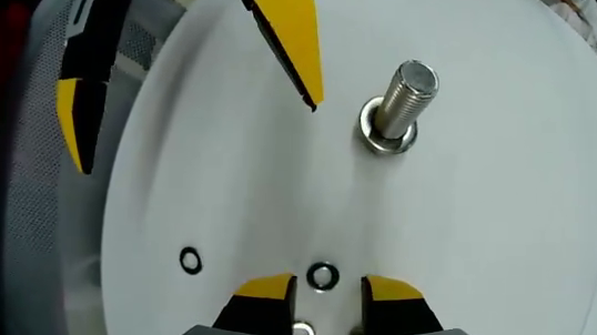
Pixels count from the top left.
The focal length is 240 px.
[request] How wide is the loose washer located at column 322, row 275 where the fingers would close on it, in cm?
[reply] 1.9 cm
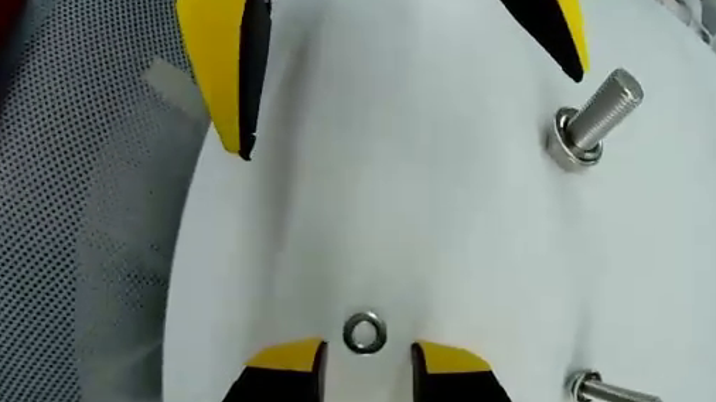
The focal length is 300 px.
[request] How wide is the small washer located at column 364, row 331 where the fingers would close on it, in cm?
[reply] 1.9 cm
